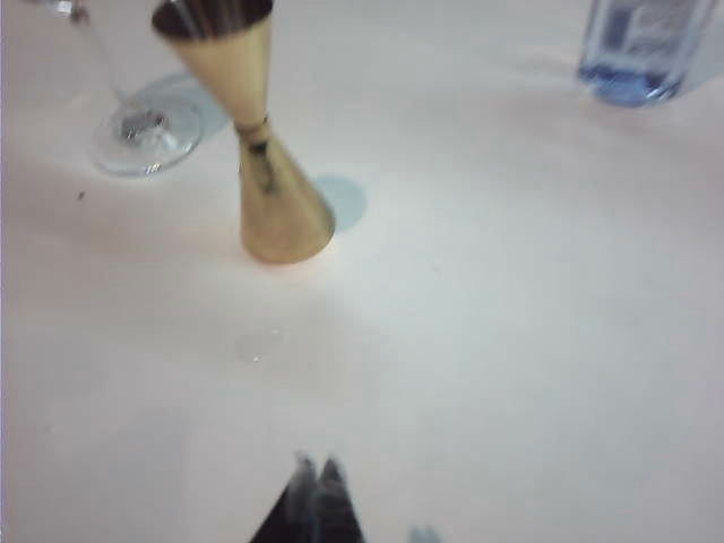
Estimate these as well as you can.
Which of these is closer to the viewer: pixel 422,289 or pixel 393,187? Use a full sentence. Looking at pixel 422,289 and pixel 393,187, what sits nearer the lens is pixel 422,289.
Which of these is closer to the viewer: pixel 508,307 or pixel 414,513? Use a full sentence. Looking at pixel 508,307 and pixel 414,513, what sits nearer the lens is pixel 414,513.
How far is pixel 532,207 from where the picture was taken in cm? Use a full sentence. In this image, the depth of pixel 532,207 is roughly 27.6 cm.
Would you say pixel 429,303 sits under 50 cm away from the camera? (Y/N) Y
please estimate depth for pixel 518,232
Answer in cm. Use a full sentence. Along the camera's viewing axis, pixel 518,232 is 26.7 cm out.
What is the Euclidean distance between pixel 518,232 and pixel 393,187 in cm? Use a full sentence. The segment joining pixel 518,232 and pixel 393,187 has a length of 7.5 cm.
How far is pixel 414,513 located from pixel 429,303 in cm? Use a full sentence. Between pixel 414,513 and pixel 429,303, the distance is 9.3 cm.
